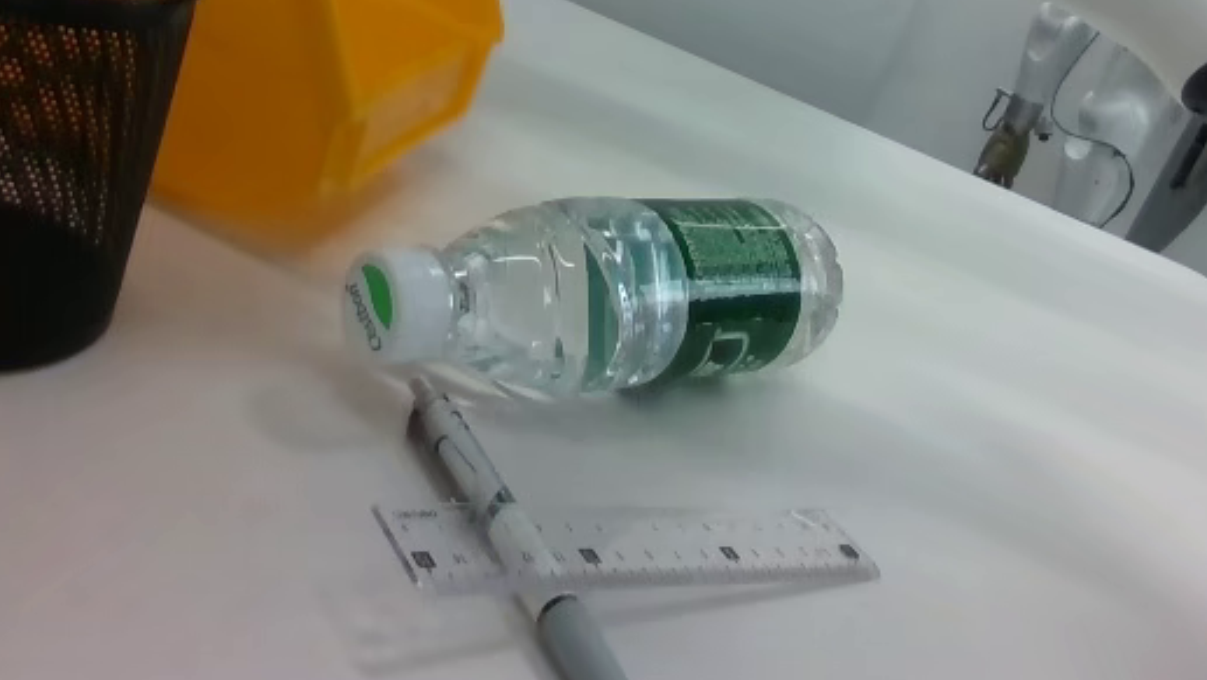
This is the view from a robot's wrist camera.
the bottle at pixel <573, 297> span across = 0.059 metres
shallower of the bottle at pixel <573, 297> and the grey pen at pixel <573, 639> = The grey pen
the white ruler at pixel <603, 545> camera range = 0.366 metres
